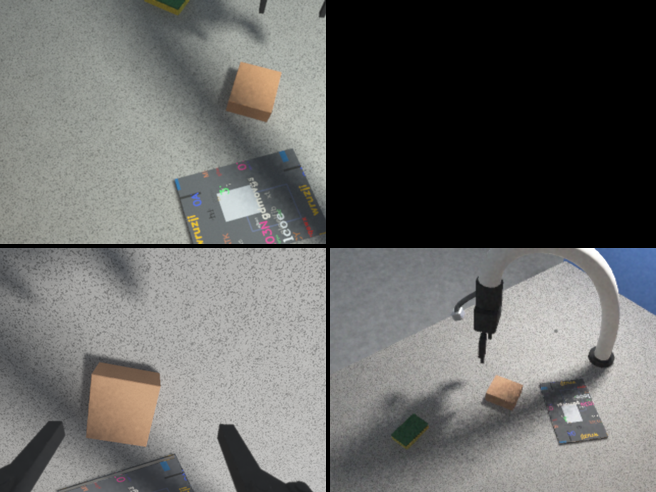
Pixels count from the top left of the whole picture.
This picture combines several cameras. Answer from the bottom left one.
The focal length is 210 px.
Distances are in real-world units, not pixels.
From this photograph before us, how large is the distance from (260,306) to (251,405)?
13.8 centimetres

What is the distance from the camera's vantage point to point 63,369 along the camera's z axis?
0.891 feet

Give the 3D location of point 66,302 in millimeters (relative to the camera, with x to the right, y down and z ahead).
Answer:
(-111, -78, 240)

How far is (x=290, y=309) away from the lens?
255 millimetres

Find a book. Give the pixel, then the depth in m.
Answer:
(135, 489), 0.353 m

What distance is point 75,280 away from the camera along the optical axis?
23.1 centimetres

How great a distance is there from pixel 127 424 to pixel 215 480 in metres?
0.209

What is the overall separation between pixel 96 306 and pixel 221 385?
190 millimetres

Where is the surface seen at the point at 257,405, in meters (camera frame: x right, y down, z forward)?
(0.136, 0.052, 0.306)

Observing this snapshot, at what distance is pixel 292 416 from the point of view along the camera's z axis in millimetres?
316

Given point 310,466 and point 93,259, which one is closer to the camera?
point 93,259

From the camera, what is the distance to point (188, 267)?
0.232 m

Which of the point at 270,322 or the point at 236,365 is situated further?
the point at 236,365

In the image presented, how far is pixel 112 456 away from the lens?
0.334 m

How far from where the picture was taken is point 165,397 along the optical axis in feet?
0.967

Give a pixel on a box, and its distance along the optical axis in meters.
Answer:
(122, 404), 0.250 meters

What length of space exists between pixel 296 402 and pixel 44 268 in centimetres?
36.5

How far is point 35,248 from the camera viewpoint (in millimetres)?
217
